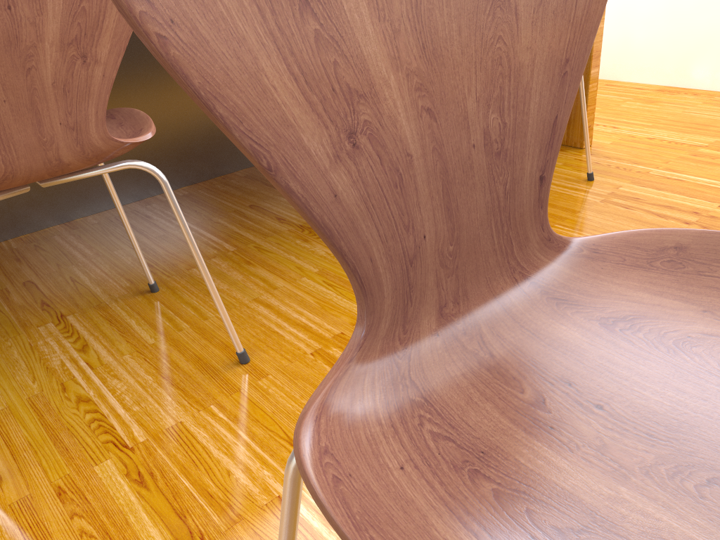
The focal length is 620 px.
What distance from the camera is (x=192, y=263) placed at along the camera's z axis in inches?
55.7

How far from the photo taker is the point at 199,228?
1.59m

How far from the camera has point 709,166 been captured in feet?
5.67

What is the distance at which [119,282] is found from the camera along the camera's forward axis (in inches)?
53.4

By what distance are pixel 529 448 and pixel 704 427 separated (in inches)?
3.8

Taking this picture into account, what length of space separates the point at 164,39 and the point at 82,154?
2.08ft

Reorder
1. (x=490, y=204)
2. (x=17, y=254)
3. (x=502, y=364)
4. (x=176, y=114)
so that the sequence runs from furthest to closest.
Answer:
(x=176, y=114) → (x=17, y=254) → (x=490, y=204) → (x=502, y=364)

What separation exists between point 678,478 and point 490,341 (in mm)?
135

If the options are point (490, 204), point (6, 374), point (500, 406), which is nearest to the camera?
point (500, 406)

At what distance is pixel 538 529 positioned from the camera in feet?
0.92

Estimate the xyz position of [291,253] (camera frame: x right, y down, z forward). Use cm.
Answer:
(-16, -4, 142)

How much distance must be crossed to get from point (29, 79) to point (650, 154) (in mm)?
1684

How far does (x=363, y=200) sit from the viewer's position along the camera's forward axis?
1.13 feet

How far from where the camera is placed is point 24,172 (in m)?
0.78

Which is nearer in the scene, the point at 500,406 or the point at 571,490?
the point at 571,490

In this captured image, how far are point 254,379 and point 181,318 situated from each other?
10.6 inches

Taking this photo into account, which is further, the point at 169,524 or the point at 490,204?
the point at 169,524

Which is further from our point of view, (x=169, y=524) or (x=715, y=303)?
(x=169, y=524)

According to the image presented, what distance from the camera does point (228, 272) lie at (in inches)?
53.6

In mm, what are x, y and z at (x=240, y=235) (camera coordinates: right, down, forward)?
(-295, -84, 1533)

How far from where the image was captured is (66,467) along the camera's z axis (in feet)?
2.83

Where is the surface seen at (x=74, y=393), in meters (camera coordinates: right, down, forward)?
(-0.46, 0.20, 1.01)

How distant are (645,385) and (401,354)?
0.15 metres
